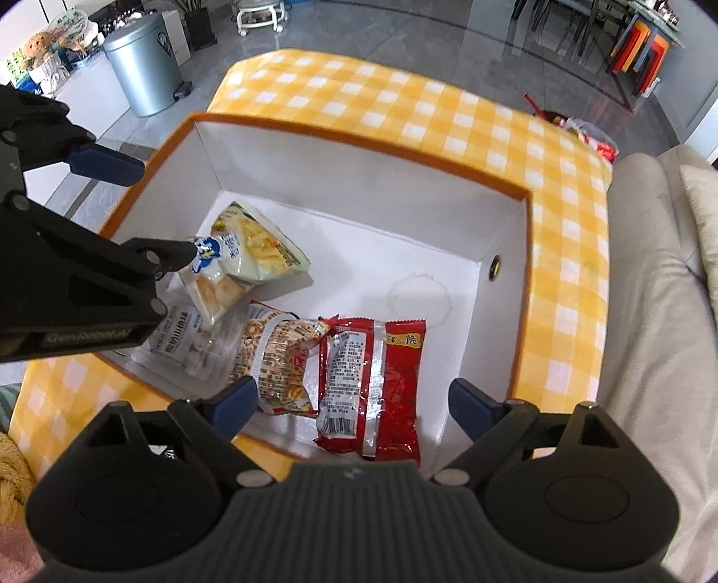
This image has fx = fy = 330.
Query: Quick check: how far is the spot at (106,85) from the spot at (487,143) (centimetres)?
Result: 145.1 cm
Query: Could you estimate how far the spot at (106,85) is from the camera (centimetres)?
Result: 87.0 cm
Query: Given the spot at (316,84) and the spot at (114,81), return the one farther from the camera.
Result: The spot at (114,81)
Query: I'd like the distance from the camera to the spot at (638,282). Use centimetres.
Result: 41.2 cm
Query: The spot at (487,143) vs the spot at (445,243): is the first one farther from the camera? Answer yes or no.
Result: Yes
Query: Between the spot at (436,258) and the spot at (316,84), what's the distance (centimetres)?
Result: 33.8 cm
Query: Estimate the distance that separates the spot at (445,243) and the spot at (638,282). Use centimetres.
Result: 40.0 cm
